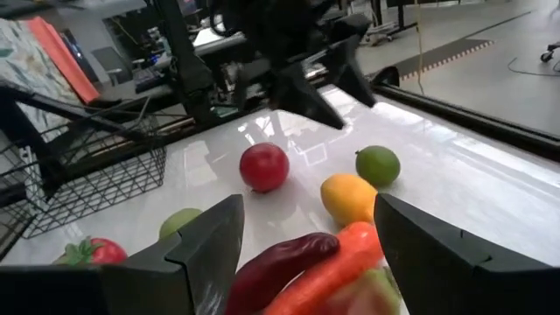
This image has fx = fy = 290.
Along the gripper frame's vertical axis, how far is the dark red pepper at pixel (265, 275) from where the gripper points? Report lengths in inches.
4.4in down
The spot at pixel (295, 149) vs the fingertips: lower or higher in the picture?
higher
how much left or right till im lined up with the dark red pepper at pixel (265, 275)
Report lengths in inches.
1.0in to the left
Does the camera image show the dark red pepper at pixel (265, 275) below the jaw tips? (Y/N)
Y
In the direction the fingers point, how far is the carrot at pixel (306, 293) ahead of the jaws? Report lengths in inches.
roughly 3.1in
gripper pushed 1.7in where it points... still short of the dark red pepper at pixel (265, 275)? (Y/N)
Y
